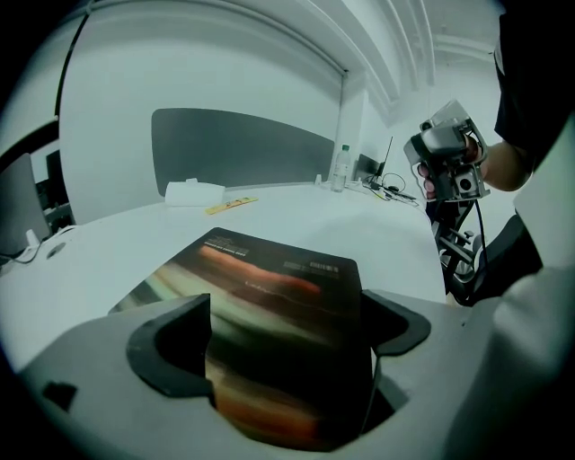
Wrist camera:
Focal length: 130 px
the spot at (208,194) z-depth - 30.1 cm
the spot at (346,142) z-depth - 100.9 cm
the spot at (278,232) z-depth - 24.1 cm
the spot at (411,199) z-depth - 92.7 cm
